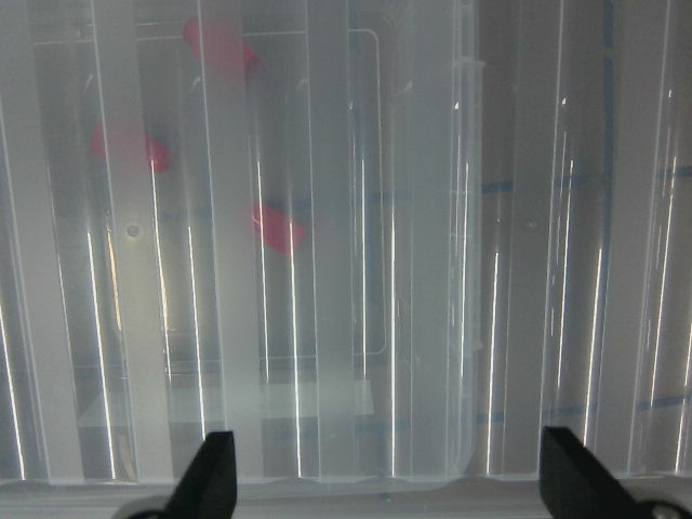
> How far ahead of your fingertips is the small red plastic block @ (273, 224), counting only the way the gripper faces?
Approximately 16.0 centimetres.
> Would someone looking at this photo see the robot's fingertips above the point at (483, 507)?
Yes.
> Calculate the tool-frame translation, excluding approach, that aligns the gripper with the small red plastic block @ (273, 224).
6.0 centimetres to the left, then 6.6 centimetres up.
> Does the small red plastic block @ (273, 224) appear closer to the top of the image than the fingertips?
Yes.
